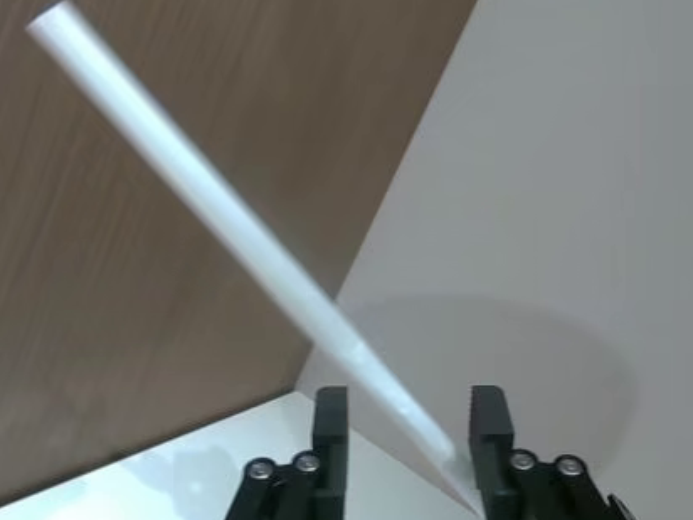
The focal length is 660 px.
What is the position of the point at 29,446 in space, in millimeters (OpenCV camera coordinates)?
(-217, 128, 461)

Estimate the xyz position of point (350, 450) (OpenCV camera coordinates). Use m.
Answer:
(0.005, 0.212, 0.733)

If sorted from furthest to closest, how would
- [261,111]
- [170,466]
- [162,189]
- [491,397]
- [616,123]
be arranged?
[616,123] > [170,466] > [261,111] > [162,189] > [491,397]

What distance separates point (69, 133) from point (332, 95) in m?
0.240

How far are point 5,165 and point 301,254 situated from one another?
1.099 feet

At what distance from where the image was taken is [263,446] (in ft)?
2.184

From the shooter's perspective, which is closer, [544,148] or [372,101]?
[372,101]

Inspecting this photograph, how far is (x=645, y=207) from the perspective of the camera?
0.611 metres

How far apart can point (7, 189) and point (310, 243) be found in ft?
1.087

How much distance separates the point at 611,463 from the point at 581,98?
364 mm

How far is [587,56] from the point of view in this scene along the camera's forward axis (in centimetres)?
62.2

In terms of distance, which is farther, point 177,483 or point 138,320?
point 177,483

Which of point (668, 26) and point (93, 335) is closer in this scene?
point (93, 335)

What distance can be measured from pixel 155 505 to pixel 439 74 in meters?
0.487

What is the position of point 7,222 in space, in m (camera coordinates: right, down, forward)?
(-0.177, -0.019, 0.355)

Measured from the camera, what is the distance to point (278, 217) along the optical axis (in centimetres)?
57.6

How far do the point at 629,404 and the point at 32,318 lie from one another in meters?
0.531

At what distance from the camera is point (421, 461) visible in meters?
0.744

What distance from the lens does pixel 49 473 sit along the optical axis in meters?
0.498

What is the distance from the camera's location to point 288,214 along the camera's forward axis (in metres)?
0.587

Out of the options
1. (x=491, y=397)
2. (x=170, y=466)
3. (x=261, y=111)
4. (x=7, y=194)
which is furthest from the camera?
(x=170, y=466)

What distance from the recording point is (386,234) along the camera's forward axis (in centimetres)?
73.1

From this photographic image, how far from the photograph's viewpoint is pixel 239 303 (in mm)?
599
